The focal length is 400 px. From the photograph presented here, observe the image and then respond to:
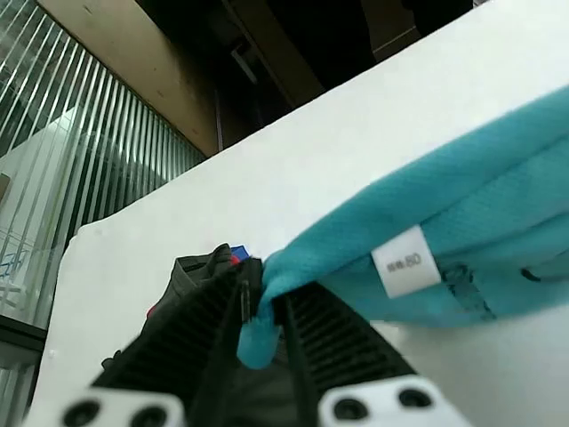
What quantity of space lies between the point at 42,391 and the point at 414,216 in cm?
58.1

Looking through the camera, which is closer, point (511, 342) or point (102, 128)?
point (511, 342)

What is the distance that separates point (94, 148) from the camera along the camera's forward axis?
0.925 m

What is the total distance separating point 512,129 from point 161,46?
1.492 m

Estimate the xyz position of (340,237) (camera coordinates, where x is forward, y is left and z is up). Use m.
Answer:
(0.119, -0.017, -0.007)

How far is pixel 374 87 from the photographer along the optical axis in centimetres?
52.7

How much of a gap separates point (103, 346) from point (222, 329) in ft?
1.587

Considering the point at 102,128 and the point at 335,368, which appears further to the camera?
the point at 102,128

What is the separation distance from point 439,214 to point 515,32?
457mm

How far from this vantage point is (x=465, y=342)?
12.63 inches

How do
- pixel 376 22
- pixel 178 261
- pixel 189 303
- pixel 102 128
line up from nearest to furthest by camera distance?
pixel 189 303
pixel 178 261
pixel 102 128
pixel 376 22

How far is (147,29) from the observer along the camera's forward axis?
137.0 cm

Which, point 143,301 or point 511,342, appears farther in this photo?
point 143,301

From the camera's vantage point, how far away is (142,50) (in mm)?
1263

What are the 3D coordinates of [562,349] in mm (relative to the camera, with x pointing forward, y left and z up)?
(289, -201, -97)

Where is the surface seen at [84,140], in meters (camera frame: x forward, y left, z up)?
(0.909, 0.451, 0.166)

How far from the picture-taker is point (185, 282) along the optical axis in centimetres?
37.0

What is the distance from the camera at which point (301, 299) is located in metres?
0.112

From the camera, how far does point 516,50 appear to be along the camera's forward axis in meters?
0.447

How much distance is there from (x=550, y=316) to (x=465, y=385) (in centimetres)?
8.3

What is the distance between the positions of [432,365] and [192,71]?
1.457 metres

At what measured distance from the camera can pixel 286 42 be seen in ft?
3.990

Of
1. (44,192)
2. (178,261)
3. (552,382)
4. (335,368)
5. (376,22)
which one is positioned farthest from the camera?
(376,22)
